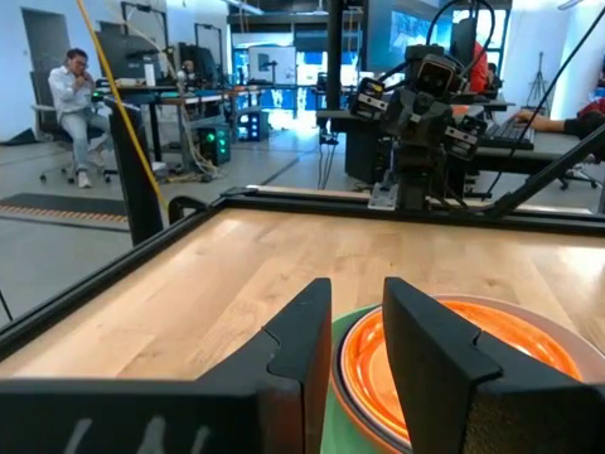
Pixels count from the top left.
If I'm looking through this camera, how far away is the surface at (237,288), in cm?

52.0 centimetres

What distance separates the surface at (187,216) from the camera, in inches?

29.5 inches

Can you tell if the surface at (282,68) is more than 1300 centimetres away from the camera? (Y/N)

N

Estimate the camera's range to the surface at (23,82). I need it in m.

5.961 metres

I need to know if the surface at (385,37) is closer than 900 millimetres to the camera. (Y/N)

N

